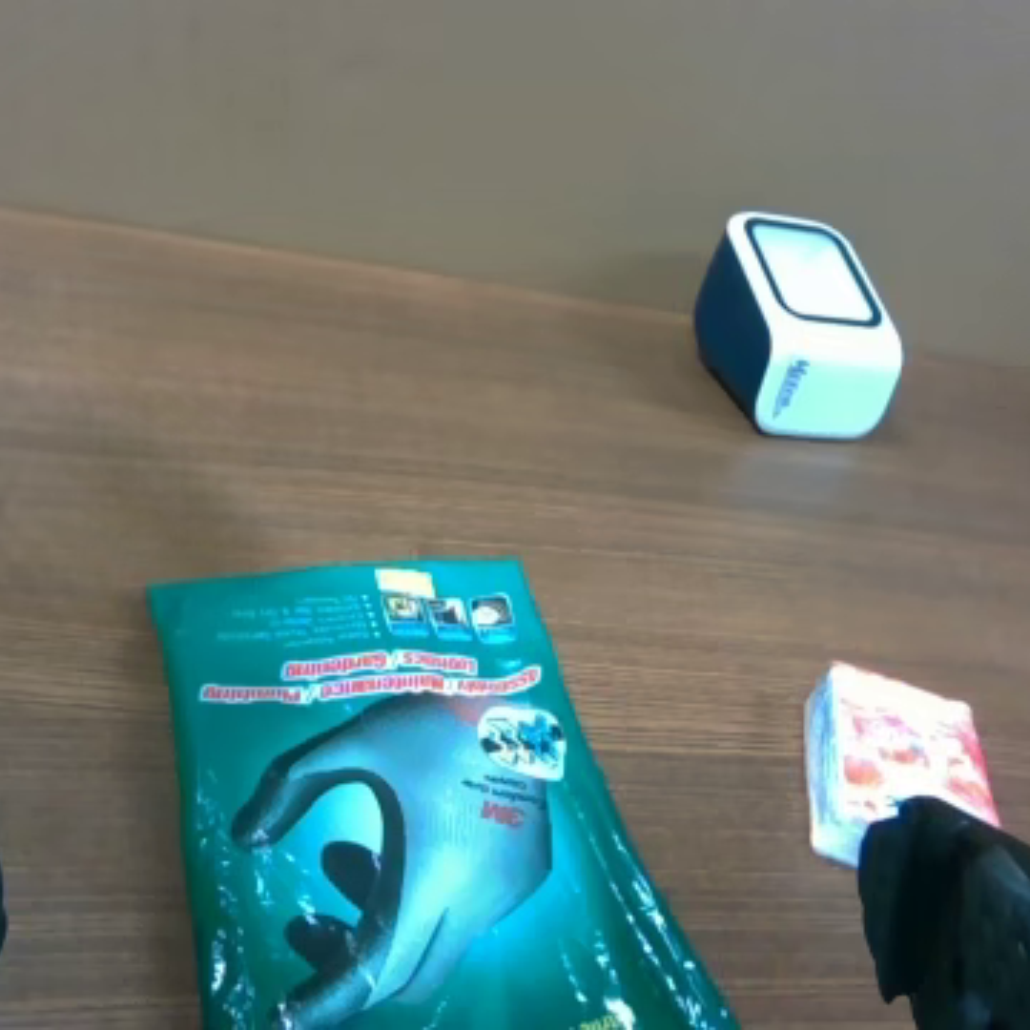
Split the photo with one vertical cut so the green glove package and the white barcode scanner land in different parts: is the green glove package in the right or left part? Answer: left
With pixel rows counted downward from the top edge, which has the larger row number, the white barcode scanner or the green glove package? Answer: the green glove package
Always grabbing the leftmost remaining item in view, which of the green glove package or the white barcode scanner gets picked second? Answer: the white barcode scanner
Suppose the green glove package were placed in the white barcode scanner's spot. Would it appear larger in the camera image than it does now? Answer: no
